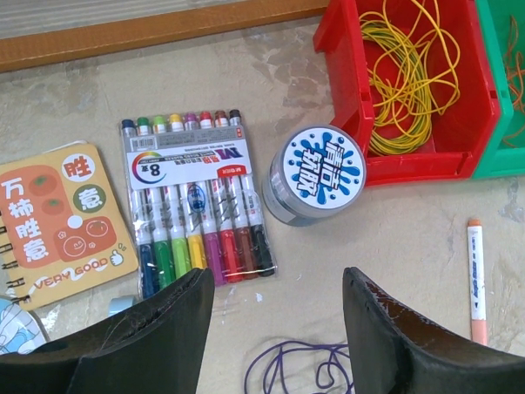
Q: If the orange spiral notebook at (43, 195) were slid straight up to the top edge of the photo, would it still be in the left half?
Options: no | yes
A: yes
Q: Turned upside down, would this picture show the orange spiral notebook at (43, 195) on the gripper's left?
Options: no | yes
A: no
